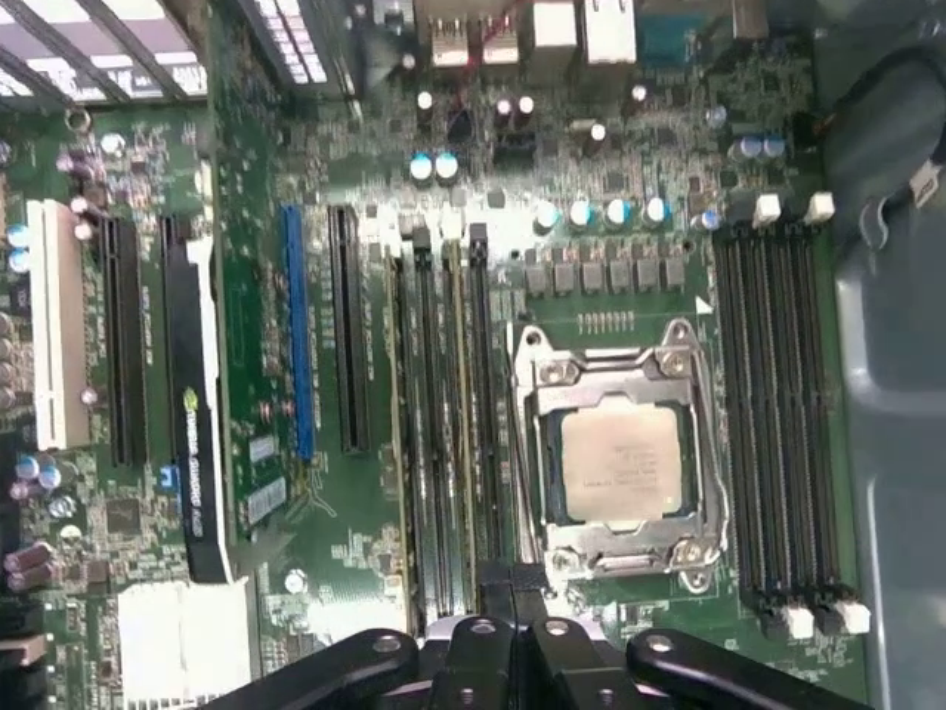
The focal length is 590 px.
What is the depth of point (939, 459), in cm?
18.5
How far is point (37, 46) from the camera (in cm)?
17.9
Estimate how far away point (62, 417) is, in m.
0.198
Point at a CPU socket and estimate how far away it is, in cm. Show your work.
Position in the image: (615, 429)
Opposite edges: (617, 350), (624, 576)
Span in the image = sqrt((624 - 617)^2 + (576 - 350)^2) = 226 px
Actual span ≈ 8.3 cm
Depth = focal length * actual span / span in the image = 590 * 8.3 / 226 = 21.7 cm
